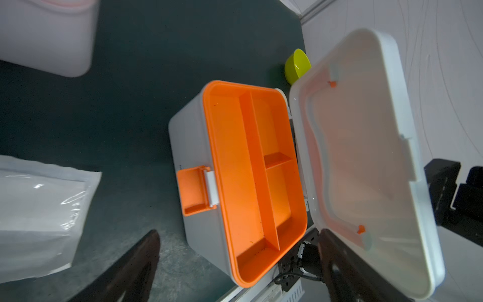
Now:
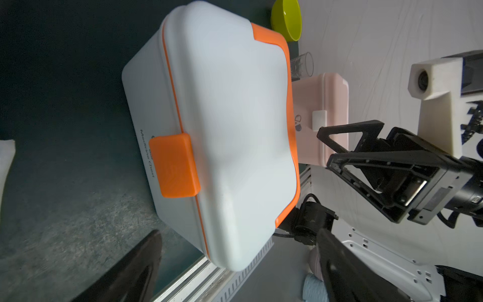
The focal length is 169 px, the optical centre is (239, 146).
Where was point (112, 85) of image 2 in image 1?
[163, 133]
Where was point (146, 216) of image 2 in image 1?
[179, 241]
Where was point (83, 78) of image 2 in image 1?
[145, 128]
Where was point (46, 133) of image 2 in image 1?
[118, 168]
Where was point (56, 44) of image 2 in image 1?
[132, 107]
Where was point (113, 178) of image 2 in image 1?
[157, 204]
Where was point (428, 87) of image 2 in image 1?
moved
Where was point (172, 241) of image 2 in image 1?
[200, 271]
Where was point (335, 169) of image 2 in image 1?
moved
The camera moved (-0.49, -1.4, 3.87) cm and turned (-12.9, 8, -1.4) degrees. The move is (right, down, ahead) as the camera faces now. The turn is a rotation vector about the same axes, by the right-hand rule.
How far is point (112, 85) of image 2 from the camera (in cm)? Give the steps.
Same point in image 1: (163, 133)
Lens distortion: small
Corrected for the turn = (163, 133) rotated by (12.9, -8, 1.4) degrees = (129, 88)
Parallax in x = 129 − 112 = 17 px
Pixels from centre = 129 − 239 = -110 px
Depth = (focal length × move right − pixels from centre × move ahead) / parallax = (169 × (-0.49) − (-110) × 3.87) / 17 = (-82.81 − (-425.7)) / 17 = 342.89 / 17 = 20.2 cm
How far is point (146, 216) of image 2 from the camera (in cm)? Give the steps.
Same point in image 1: (179, 241)
Lens distortion: small, but non-square pixels can throw off triangulation
Depth ≈ 22.9 cm
